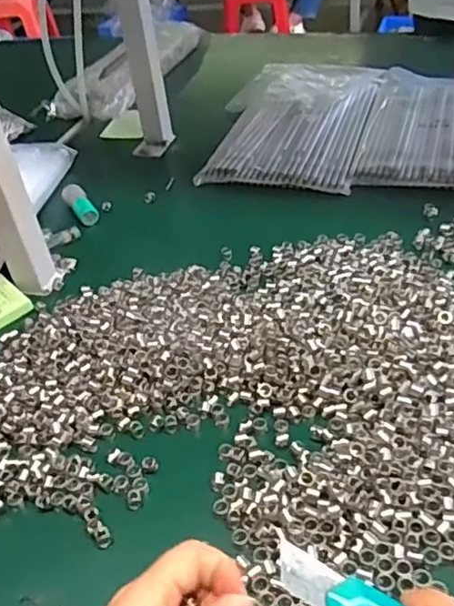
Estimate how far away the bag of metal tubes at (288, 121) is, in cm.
83.5
